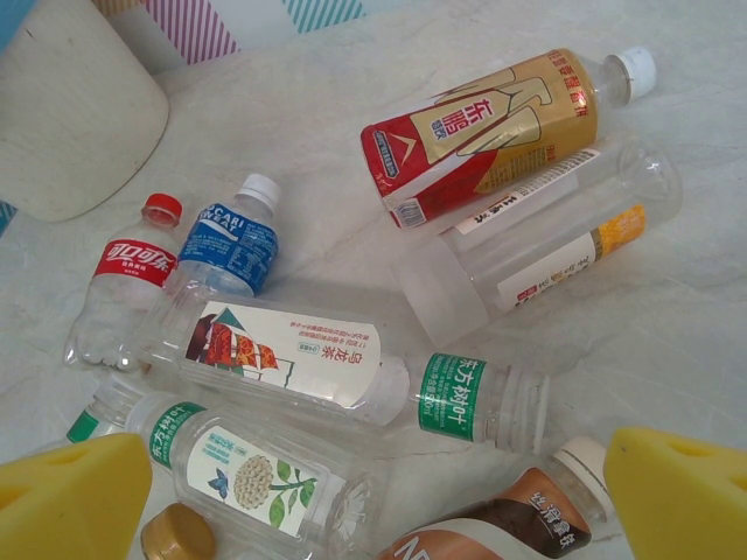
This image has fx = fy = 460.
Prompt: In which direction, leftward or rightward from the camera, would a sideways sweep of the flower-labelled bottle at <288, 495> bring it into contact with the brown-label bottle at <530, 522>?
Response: Rightward.

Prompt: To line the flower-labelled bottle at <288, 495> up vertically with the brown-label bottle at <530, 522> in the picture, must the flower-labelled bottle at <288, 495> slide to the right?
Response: Yes.

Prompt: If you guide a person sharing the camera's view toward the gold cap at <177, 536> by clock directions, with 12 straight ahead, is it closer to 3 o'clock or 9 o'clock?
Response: 9 o'clock.

